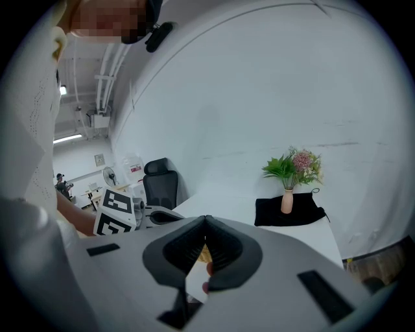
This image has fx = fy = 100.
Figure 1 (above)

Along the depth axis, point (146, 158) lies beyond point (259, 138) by 82.1 centimetres.
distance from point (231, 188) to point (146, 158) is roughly 129.8 centimetres
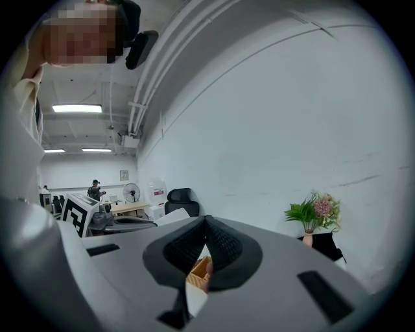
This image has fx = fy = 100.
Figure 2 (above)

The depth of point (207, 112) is 89.4 centimetres.
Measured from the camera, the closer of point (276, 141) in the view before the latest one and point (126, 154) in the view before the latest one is point (276, 141) in the view before the latest one.
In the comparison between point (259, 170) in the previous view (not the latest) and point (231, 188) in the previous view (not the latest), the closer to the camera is point (259, 170) in the previous view (not the latest).
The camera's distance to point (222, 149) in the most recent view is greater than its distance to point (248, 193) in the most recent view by 15.5 centimetres.
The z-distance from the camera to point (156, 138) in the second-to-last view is 104.2 centimetres.
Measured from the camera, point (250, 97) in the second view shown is 59.2 centimetres away.
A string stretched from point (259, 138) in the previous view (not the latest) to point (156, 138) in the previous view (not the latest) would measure 105.0 centimetres.
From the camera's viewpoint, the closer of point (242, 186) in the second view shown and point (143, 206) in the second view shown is point (242, 186) in the second view shown.
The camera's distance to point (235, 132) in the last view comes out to 69.1 centimetres.
